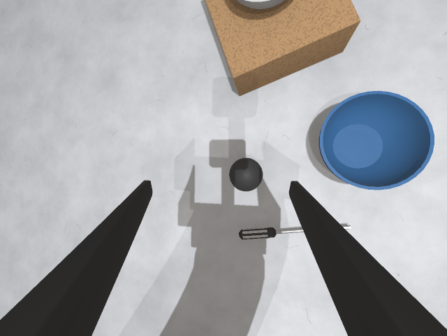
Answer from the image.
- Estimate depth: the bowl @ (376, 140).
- Looks like 21.8 cm.
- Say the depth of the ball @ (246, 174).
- That's 21.3 cm.
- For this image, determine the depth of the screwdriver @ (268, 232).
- Depth: 23.1 cm.
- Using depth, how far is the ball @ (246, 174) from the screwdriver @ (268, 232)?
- roughly 7.7 cm
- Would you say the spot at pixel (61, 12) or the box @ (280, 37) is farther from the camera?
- That would be the spot at pixel (61, 12).
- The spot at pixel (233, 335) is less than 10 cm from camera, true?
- no
